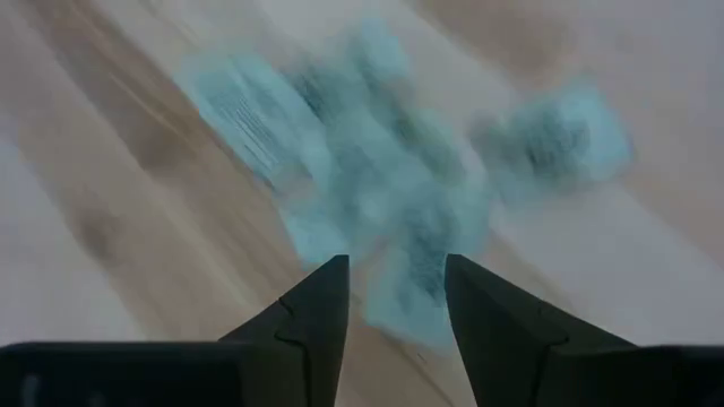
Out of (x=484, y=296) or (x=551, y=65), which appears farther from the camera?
(x=551, y=65)

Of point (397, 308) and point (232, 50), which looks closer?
point (397, 308)

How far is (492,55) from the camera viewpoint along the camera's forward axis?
15.0cm

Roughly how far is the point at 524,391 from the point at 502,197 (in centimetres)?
8.9

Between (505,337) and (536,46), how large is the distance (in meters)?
0.126

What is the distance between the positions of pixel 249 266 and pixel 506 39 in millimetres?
144

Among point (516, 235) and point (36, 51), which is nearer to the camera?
point (516, 235)

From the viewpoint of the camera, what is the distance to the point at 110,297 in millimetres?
166

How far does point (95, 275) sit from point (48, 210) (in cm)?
4.4

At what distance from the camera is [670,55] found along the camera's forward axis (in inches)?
5.47

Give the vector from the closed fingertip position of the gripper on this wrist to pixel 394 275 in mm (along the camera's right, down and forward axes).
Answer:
(2, 9, 35)

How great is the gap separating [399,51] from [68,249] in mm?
181

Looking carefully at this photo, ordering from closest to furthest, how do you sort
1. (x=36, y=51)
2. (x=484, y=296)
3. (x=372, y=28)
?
(x=484, y=296) → (x=372, y=28) → (x=36, y=51)

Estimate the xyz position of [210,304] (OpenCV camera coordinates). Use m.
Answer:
(-0.065, 0.043, 0.157)

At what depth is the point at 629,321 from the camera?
5.09 inches

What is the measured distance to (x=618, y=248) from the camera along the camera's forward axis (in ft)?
0.437

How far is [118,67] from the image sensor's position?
18.4 centimetres

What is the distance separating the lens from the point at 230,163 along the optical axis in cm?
16.5

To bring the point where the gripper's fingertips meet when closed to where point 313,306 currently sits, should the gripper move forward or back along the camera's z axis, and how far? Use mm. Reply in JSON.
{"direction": "back", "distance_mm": 37}

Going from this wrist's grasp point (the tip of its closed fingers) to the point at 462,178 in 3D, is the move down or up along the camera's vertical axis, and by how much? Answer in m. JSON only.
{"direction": "up", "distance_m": 0.029}

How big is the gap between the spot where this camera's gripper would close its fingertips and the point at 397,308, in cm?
3.8

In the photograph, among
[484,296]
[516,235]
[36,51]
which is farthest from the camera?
[36,51]

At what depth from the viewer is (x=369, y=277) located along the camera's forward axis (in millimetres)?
147

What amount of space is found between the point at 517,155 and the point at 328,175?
76mm

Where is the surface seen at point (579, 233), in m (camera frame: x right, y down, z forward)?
(0.081, 0.010, 0.136)

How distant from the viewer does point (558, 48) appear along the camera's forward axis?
146 mm

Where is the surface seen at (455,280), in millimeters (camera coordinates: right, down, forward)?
(24, 20, 97)
